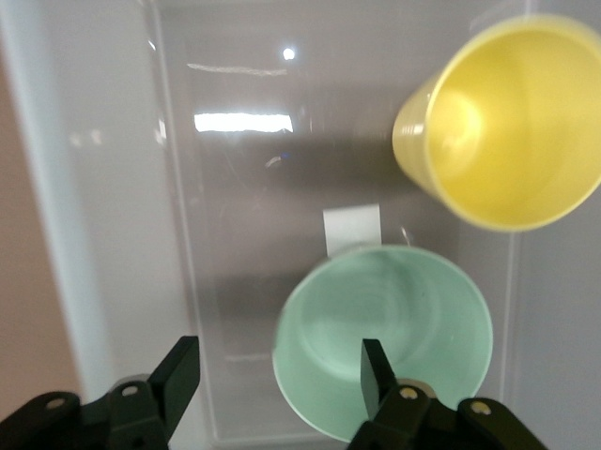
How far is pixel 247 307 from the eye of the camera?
239mm

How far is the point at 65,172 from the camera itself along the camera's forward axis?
216mm

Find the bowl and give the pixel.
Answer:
[383, 337]

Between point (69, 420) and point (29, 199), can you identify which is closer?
point (69, 420)

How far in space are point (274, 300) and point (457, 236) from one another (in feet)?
0.412

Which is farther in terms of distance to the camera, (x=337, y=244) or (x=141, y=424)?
(x=337, y=244)

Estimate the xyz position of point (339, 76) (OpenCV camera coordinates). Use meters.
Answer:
(0.021, -0.088, 0.210)

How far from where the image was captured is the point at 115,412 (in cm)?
10.1

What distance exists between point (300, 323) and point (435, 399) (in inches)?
5.21

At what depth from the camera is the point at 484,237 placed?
0.234m

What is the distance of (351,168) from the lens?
0.222 metres

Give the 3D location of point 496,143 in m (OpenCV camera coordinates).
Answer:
(0.109, -0.048, 0.204)

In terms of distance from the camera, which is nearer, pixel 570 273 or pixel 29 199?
pixel 29 199

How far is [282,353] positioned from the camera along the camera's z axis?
20.9 cm

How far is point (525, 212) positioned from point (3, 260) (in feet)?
0.962

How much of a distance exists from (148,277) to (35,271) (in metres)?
0.071

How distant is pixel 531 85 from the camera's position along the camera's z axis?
6.47 inches

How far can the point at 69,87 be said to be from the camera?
8.06 inches
